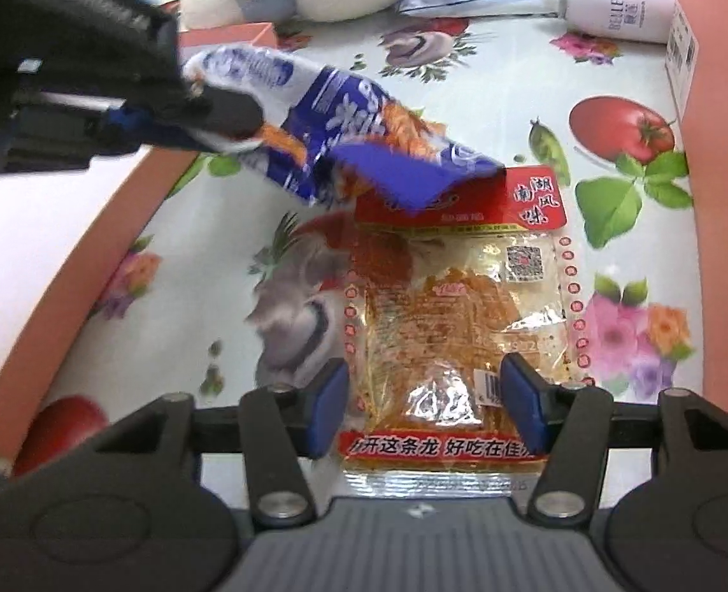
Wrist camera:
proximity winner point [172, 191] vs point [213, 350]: point [213, 350]
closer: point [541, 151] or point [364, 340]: point [364, 340]
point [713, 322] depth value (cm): 15
